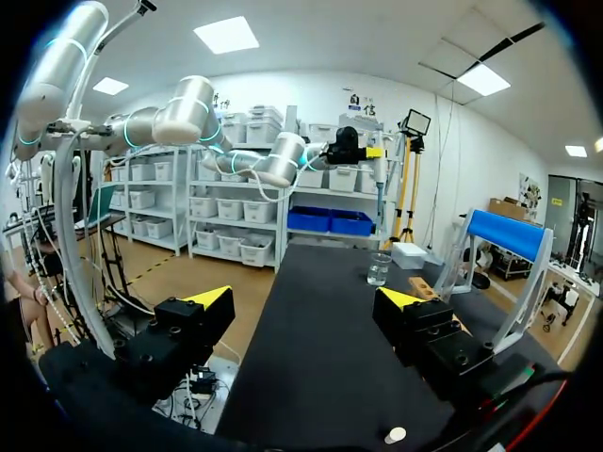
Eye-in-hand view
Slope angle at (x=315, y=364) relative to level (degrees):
0°
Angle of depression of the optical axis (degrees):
14°
